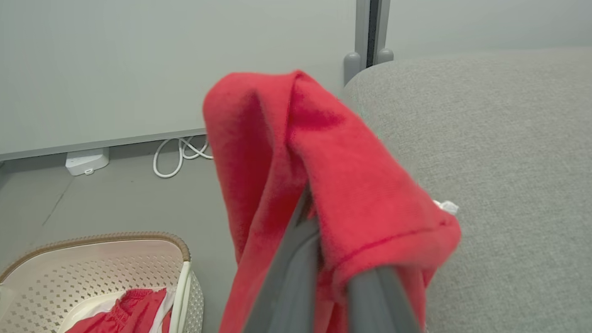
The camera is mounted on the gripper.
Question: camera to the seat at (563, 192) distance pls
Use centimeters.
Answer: 21.3 centimeters

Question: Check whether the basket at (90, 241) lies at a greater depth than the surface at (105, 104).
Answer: no

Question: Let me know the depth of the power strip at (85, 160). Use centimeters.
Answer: 84.3 centimeters

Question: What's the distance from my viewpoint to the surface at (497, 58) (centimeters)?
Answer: 38.6 centimeters

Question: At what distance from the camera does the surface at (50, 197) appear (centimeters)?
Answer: 80.7 centimeters

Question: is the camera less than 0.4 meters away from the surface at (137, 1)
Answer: no

